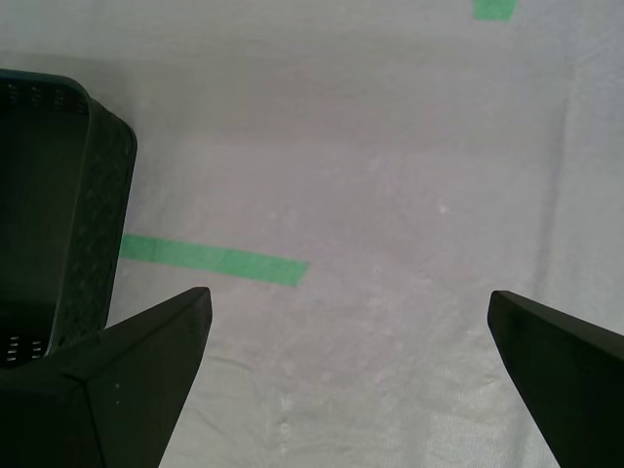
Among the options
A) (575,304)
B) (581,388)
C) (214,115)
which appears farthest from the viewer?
(214,115)

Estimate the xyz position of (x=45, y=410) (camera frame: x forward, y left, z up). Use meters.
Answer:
(0.049, 0.036, -0.023)

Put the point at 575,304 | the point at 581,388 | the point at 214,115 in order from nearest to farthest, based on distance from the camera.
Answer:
1. the point at 581,388
2. the point at 575,304
3. the point at 214,115

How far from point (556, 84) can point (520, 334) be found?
24.1 centimetres

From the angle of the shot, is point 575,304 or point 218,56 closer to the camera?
point 575,304

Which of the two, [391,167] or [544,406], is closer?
[544,406]

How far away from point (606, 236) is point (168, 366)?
0.933ft

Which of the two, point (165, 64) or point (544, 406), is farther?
point (165, 64)

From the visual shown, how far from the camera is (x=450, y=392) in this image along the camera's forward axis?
0.260 metres

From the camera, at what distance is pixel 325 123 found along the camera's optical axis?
0.909ft

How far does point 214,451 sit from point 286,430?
5.8 centimetres

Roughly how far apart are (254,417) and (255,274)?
0.105 m

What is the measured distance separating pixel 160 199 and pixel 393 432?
243 mm

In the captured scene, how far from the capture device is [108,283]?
284 millimetres

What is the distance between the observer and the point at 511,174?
0.853 ft

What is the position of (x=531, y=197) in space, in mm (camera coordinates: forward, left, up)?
(258, -147, 27)

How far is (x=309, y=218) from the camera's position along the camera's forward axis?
276 mm

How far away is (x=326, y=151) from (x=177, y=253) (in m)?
0.136

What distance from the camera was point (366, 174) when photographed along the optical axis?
0.893 feet

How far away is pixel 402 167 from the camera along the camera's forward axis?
0.884ft

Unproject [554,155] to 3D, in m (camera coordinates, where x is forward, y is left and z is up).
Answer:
(0.257, -0.162, 0.056)

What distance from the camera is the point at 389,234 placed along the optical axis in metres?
0.269

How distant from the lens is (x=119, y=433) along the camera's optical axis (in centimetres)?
6.5
